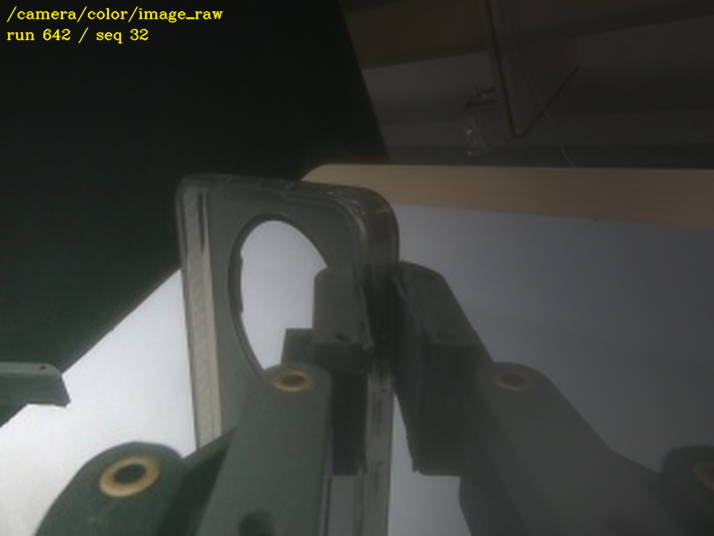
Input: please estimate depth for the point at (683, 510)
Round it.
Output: 5 centimetres
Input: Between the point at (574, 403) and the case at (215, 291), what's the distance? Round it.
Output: 21 centimetres
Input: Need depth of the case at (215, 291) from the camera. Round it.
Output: 16 centimetres
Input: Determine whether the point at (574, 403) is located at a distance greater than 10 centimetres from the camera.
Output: yes
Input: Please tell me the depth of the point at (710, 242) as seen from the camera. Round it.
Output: 31 centimetres
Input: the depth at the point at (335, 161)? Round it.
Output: 159 centimetres
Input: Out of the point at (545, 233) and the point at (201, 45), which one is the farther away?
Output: the point at (201, 45)
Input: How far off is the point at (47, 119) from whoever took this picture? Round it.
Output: 103 centimetres
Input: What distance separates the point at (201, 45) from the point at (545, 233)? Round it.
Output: 122 centimetres
